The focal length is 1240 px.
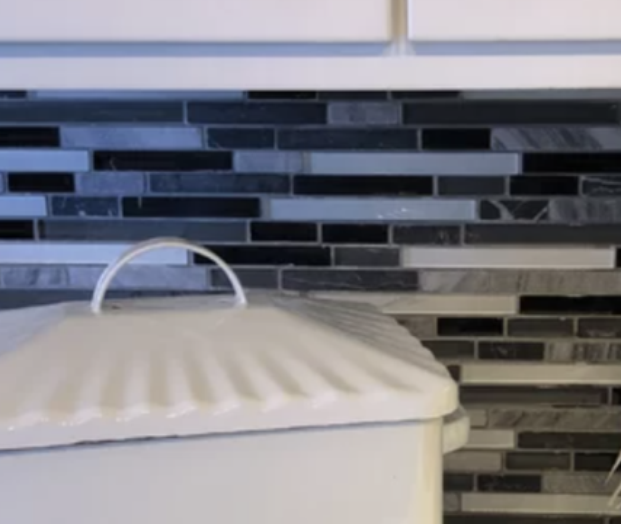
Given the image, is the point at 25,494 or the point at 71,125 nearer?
the point at 25,494

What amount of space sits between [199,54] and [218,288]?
13.7 inches

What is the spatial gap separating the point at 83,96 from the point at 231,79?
331 millimetres

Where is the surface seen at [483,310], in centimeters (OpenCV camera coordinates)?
(14, 4, 102)

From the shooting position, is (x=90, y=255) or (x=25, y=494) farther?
(x=90, y=255)

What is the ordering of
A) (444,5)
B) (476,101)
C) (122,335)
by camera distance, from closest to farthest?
(444,5)
(122,335)
(476,101)

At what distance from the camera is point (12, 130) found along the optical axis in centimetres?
104

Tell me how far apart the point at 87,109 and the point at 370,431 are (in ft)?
1.40

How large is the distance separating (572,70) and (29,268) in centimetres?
54

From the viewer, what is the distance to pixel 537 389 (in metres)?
1.03

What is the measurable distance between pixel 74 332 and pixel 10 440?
125mm

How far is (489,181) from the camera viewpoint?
999mm

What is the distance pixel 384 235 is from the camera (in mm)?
1018

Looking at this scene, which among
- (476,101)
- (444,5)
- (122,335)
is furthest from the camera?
(476,101)

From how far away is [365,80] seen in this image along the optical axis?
715 millimetres

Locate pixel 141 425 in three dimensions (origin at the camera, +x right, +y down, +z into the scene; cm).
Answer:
(-10, 9, 71)

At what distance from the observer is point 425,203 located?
3.31 ft

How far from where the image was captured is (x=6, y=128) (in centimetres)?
104

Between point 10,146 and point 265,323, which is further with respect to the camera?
point 10,146

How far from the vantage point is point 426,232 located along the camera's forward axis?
3.33 feet

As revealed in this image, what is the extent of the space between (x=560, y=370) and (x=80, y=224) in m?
0.42

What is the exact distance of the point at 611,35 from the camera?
0.68 metres

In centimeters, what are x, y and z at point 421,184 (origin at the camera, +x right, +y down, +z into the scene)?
(9, -6, 101)
